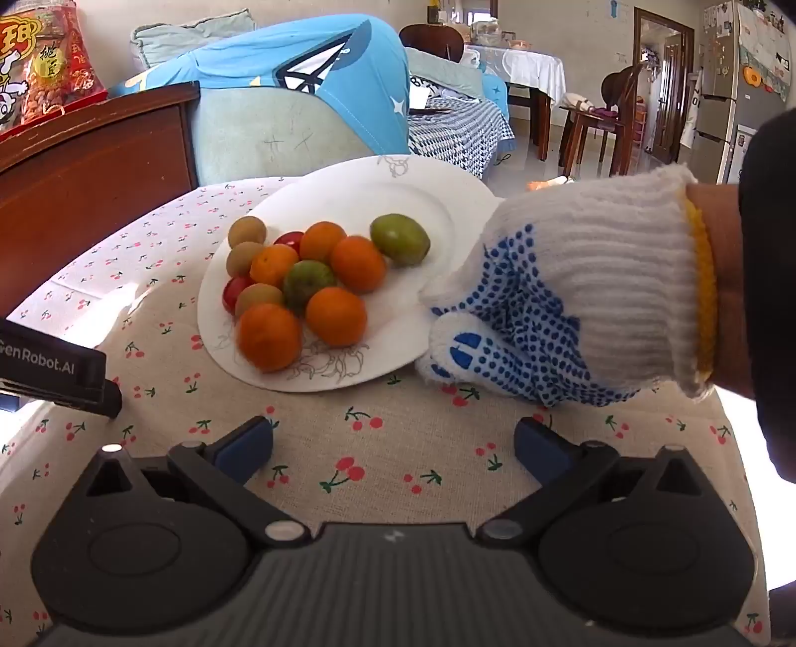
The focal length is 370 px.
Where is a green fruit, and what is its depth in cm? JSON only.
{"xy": [396, 234], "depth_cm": 19.7}
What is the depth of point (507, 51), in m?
1.765
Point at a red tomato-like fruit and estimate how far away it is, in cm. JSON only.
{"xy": [230, 299], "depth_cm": 20.3}
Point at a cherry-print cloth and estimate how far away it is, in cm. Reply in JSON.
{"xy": [396, 448], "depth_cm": 14.9}
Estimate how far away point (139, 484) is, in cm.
6.0
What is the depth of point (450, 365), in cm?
15.0
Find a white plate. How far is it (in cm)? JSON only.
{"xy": [451, 203], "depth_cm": 21.4}
